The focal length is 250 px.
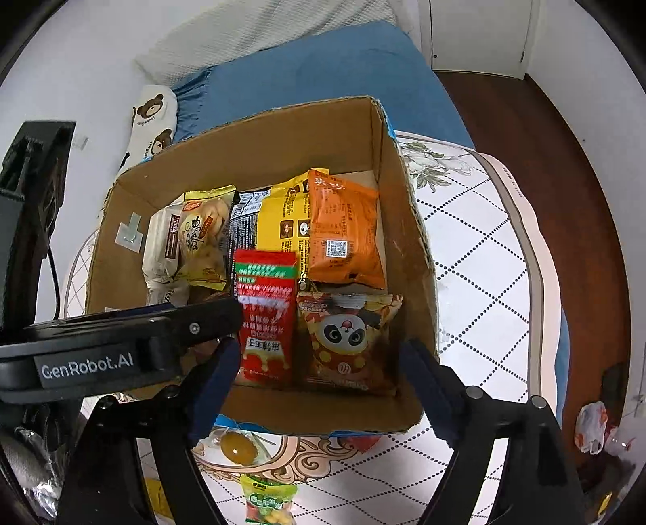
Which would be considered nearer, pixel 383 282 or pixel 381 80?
pixel 383 282

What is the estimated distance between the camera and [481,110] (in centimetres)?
100.2

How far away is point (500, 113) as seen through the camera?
968 mm

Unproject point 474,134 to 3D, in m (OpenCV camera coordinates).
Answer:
(0.813, -0.737, 0.989)

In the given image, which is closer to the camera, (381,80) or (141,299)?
(141,299)

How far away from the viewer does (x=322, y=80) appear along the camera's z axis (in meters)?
0.74

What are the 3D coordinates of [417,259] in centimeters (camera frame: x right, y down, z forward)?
(5.8, -0.8, 14.4)

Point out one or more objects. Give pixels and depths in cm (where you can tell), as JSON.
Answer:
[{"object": "white diamond-patterned cloth", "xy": [477, 259], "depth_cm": 21.1}, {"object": "small green candy packet", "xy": [267, 501]}, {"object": "yellow-red panda packet", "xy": [347, 335], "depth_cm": 17.3}, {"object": "open cardboard box", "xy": [263, 150], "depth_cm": 22.6}, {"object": "blue bed", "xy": [315, 73], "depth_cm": 76.0}, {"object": "red packet", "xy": [265, 319], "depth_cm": 20.9}]

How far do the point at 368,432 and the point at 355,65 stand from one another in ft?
3.58

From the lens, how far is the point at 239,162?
24.0 centimetres

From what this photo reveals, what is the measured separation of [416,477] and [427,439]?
0.05m

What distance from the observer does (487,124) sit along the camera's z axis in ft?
3.21

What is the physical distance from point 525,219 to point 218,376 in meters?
0.33

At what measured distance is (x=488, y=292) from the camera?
7.93 inches

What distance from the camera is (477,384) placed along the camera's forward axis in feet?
0.59

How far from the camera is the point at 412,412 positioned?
0.400ft

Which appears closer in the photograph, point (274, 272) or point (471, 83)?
point (274, 272)

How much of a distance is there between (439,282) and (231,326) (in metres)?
0.18
